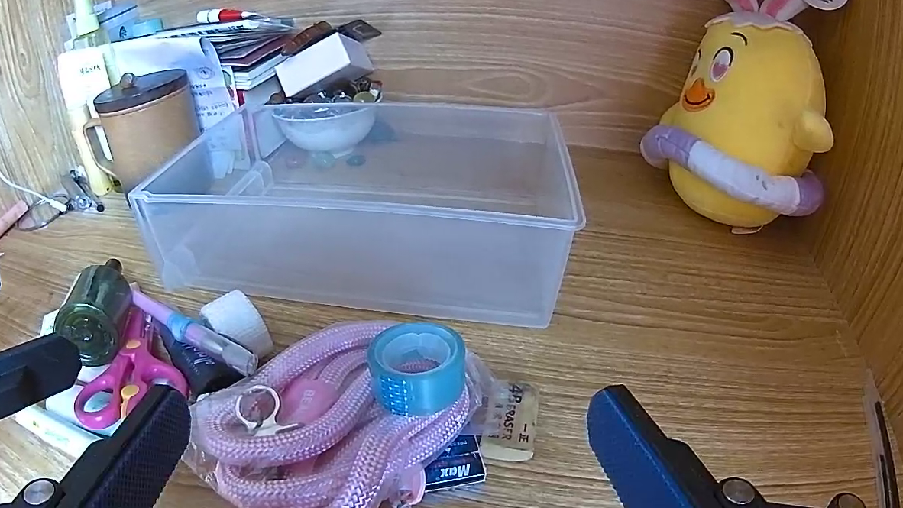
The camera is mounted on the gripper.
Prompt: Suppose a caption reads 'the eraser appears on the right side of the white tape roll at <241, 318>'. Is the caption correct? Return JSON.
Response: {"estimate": "yes"}

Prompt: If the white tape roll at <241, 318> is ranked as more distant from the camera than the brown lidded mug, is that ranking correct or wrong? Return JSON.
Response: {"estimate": "wrong"}

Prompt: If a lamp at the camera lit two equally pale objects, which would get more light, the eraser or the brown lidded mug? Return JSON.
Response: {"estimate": "the eraser"}

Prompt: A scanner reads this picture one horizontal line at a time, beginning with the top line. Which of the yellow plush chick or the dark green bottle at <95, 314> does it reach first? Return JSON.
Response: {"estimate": "the yellow plush chick"}

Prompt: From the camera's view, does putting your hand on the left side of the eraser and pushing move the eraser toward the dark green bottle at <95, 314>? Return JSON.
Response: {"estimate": "no"}

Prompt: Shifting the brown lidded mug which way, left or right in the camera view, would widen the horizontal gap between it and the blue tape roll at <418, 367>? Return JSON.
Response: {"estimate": "left"}

